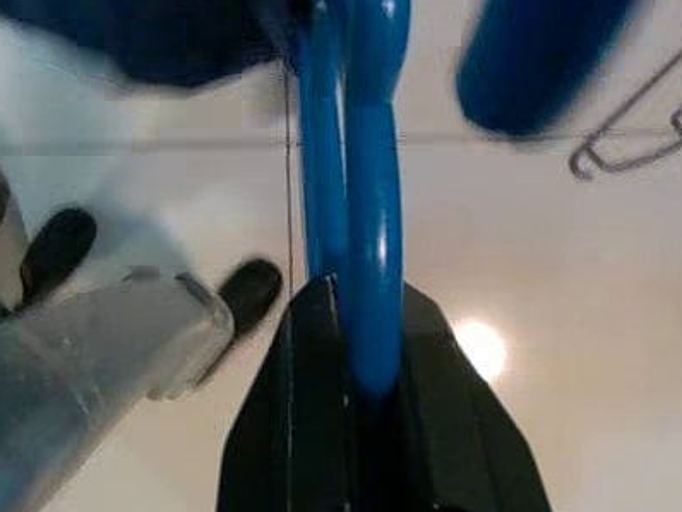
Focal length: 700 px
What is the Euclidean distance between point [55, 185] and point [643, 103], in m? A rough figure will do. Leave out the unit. 0.68
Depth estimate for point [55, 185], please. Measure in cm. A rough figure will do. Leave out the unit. 77
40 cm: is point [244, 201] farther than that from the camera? Yes.
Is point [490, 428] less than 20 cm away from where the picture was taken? Yes.
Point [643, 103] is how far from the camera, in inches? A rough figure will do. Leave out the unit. 32
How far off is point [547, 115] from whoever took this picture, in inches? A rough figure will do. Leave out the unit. 3
